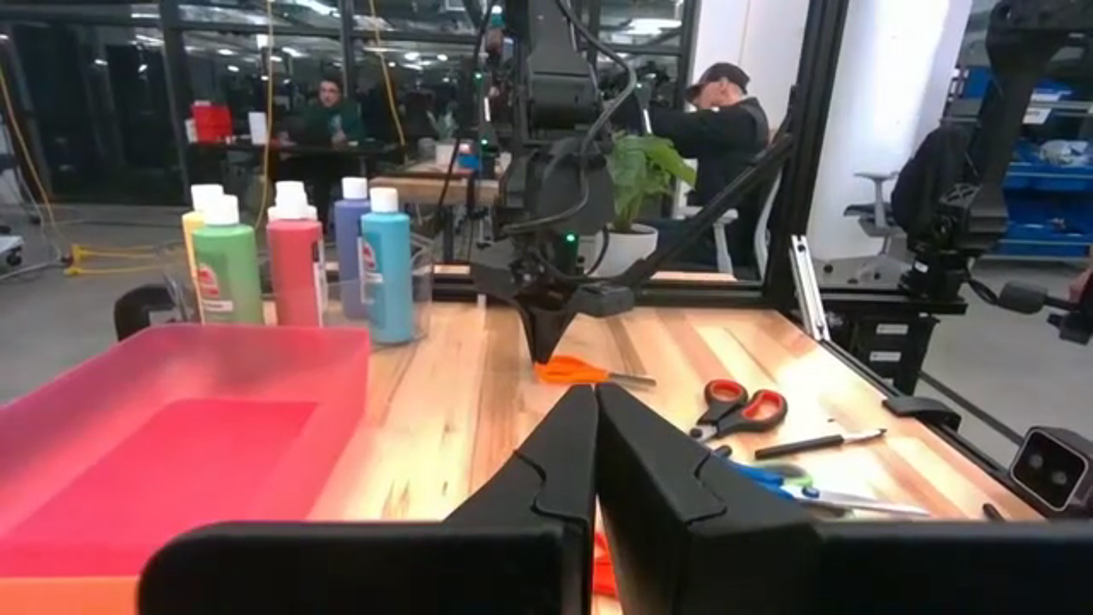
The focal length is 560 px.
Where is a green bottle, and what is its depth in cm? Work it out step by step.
Location: (226, 248)
Endpoints: (220, 203), (232, 322)
Span in the image = sqrt((232 - 220)^2 + (322 - 203)^2) = 120 px
Physical span: about 10.9 cm
Distance from the camera = focal length * physical span / span in the image = 560 * 10.9 / 120 = 50.9 cm
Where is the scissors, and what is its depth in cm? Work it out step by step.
Location: (738, 412)
Endpoints: (706, 410), (786, 410)
Span in the image = 786 - 706 = 80 px
Physical span: about 7.3 cm
Distance from the camera = focal length * physical span / span in the image = 560 * 7.3 / 80 = 51.1 cm
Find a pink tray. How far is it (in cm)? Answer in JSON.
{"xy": [183, 436], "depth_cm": 43.8}
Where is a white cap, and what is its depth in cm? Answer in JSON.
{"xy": [385, 195], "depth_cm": 59.1}
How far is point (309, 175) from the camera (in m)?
3.546
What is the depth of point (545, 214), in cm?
44.3
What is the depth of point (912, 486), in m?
0.410
